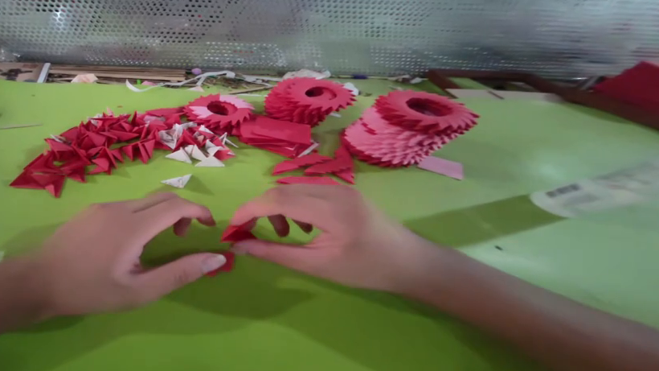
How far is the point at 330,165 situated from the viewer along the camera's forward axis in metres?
0.354

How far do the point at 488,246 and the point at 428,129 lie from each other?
6.16 inches

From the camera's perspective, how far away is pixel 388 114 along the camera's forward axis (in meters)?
0.343

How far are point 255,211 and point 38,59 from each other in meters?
0.575

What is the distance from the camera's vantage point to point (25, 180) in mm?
161

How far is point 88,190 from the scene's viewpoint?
19.6 centimetres

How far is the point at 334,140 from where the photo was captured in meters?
0.410

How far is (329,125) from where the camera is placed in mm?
435

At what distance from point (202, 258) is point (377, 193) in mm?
245

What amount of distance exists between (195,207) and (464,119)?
12.12 inches

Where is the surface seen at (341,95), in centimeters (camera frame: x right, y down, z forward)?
(2.1, -16.1, 38.4)

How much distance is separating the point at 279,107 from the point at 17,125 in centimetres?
38.2

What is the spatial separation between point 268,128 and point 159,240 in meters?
0.232

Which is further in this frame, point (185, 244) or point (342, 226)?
point (185, 244)

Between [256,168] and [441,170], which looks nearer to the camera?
[256,168]

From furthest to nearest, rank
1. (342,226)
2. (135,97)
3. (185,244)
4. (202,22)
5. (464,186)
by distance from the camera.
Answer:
1. (202,22)
2. (464,186)
3. (135,97)
4. (185,244)
5. (342,226)

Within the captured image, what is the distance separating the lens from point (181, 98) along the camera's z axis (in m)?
0.358

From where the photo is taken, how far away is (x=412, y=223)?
1.147ft

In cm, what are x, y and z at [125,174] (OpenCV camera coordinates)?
(-20.8, -0.7, 22.9)

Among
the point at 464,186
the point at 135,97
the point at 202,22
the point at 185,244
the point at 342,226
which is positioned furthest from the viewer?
the point at 202,22

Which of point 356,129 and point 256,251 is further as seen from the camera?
point 356,129

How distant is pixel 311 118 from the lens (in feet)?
1.278

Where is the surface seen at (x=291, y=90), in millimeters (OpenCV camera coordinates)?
(-40, -172, 362)
